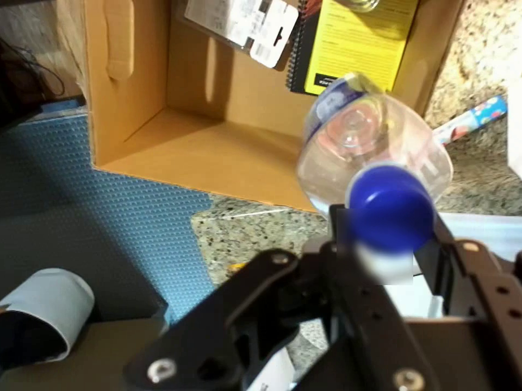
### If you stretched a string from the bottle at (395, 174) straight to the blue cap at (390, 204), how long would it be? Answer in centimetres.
~1.4 cm

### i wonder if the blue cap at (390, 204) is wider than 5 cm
no

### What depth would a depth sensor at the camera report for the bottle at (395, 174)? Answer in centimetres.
~15.1 cm

